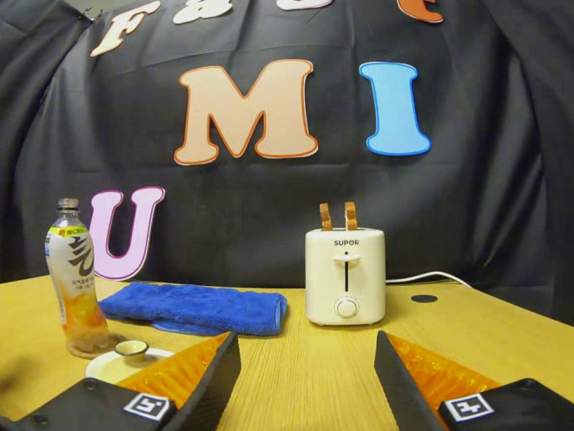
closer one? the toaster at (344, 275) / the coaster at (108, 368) the coaster
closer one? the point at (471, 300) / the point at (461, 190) the point at (471, 300)
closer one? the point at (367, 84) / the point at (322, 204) the point at (322, 204)
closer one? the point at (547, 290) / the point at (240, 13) the point at (547, 290)
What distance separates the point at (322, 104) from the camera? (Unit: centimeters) 65.7 centimeters
